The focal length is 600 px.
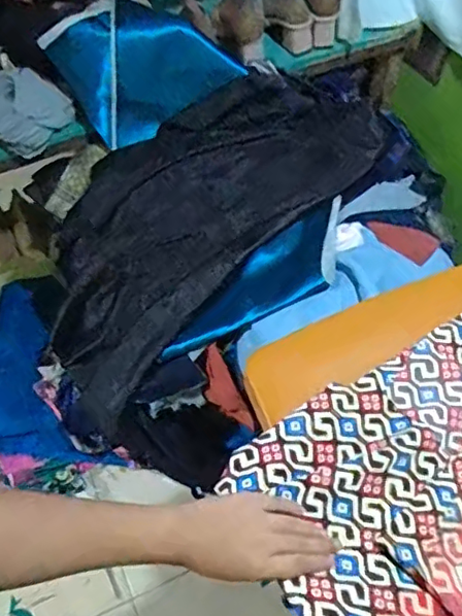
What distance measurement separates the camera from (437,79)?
1313 mm

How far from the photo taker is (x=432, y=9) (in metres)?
1.197

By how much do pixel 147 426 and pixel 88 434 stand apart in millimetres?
137

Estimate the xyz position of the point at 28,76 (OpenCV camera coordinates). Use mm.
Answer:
(-370, -423, 1084)

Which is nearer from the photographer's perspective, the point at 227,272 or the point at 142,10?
the point at 227,272

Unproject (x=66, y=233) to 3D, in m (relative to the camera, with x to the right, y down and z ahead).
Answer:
(-0.338, -0.154, 1.222)

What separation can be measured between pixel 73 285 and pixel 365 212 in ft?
1.911

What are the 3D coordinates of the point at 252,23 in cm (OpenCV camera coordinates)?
(4.2, -57.5, 120.4)

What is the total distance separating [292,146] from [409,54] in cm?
46.3

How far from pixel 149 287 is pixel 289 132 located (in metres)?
0.378

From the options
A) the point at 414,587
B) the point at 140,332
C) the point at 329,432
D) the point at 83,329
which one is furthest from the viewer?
the point at 83,329

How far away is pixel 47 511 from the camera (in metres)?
0.428

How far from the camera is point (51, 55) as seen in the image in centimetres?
101.3

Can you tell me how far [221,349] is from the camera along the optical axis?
0.994 meters

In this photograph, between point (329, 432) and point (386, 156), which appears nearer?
point (329, 432)

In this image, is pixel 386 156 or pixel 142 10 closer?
pixel 386 156

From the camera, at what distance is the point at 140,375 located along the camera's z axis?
43.57 inches

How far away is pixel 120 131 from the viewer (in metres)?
1.101

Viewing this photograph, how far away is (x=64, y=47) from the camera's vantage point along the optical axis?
3.339 ft

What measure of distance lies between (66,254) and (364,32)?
29.47 inches

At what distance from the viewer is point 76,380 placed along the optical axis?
4.319 ft

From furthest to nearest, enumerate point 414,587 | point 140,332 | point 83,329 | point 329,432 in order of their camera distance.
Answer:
1. point 83,329
2. point 140,332
3. point 329,432
4. point 414,587

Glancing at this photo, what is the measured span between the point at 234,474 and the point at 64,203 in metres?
0.793
